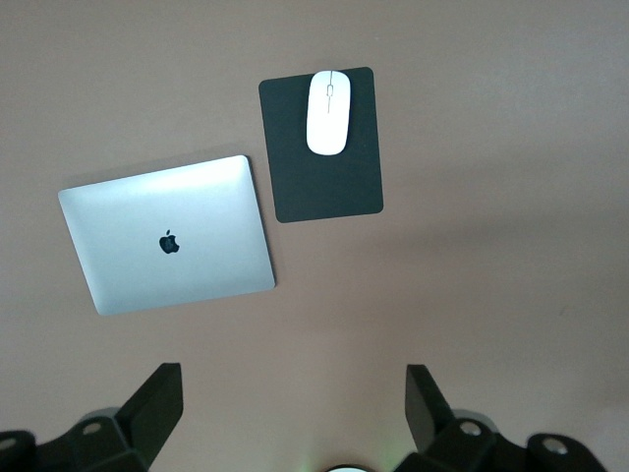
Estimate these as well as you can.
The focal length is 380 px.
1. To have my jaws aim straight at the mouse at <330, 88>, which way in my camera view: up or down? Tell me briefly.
Up, in the image.
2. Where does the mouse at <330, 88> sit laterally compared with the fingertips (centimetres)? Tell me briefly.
Approximately 2.8 cm to the right.
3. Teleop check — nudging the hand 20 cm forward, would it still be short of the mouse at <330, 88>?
yes
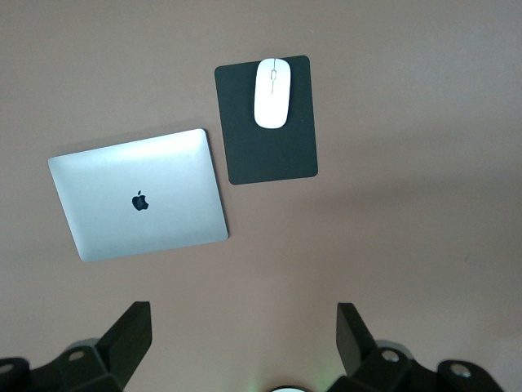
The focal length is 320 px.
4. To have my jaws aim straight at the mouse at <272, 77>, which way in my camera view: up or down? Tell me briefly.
Up, in the image.
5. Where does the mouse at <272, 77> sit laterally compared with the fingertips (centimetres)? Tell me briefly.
Approximately 2.5 cm to the right.
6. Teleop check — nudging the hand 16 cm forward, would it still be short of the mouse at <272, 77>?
yes
